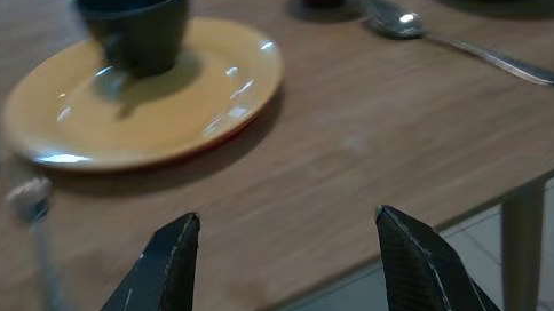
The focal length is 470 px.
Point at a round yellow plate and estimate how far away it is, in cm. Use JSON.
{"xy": [142, 93], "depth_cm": 35.5}
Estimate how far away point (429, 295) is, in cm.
7.7
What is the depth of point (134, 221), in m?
0.257
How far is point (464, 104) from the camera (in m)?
0.309
